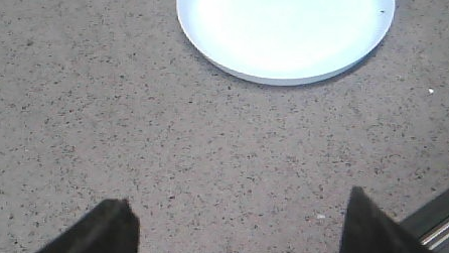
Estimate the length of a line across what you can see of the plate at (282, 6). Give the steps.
True size ≈ 18.0 cm
Edges: (177, 7), (394, 7)
Size in the image = 394 - 177 = 217 px
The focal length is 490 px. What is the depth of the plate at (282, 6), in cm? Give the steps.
Distance from the camera = focal length × true size / size in the image = 490 × 18.0 / 217 = 40.6 cm
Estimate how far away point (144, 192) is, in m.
0.341
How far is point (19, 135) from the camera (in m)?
0.372
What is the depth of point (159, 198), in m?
0.338
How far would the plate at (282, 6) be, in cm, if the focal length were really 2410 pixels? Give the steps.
Distance from the camera = focal length × true size / size in the image = 2410 × 18.0 / 217 = 199.9 cm
